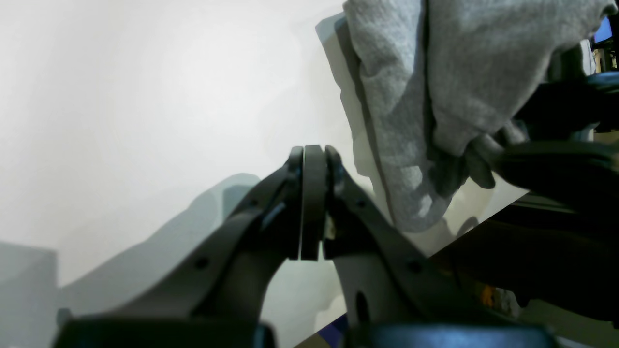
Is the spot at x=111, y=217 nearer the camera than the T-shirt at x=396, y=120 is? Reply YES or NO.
YES
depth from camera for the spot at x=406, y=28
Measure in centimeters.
Close to 16.1 centimeters.
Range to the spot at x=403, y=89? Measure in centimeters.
Roughly 17.1 centimeters.
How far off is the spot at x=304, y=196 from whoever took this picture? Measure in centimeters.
Depth: 9.6 centimeters.
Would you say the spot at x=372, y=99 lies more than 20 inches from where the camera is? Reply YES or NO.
NO
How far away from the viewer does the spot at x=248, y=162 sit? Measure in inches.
6.5 inches or so.
